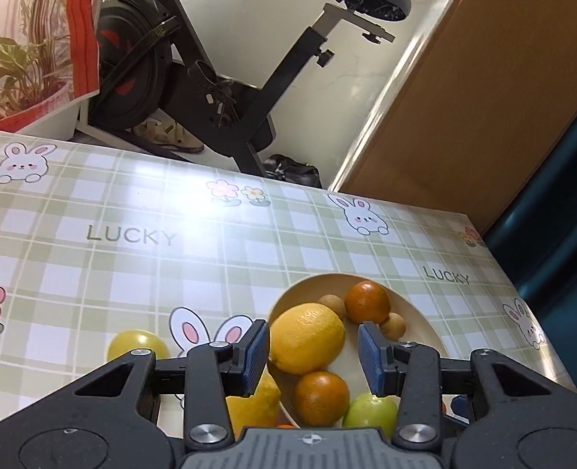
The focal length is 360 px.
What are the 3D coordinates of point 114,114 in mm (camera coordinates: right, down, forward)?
(-606, -415, 1078)

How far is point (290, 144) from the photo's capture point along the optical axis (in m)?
1.325

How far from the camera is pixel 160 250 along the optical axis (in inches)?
12.79

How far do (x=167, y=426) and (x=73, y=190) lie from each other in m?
0.262

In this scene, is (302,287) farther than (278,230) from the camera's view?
No

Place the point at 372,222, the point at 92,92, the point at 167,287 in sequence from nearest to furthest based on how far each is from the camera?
the point at 167,287 < the point at 372,222 < the point at 92,92

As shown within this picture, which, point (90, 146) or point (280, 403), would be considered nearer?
point (280, 403)

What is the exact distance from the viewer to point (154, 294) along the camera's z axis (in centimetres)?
28.8

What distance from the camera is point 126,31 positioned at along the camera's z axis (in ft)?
2.973

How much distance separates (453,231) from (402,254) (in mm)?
186

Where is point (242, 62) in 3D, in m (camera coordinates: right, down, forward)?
(-0.179, -0.636, 1.202)

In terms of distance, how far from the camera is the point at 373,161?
0.670 m

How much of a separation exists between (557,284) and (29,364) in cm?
77.5

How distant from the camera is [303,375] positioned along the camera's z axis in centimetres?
24.7

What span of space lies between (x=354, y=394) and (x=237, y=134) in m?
0.921

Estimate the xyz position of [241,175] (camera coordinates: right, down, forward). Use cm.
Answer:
(-6.4, -7.9, 47.3)

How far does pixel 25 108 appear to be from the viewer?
0.719 meters

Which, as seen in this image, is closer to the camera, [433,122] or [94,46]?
[433,122]

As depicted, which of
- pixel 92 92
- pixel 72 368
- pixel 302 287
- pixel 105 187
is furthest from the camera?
pixel 92 92

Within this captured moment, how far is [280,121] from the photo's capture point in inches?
50.20

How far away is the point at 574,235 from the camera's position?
49.7cm

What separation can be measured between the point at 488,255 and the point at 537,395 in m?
0.587

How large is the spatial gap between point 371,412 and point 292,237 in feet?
0.747
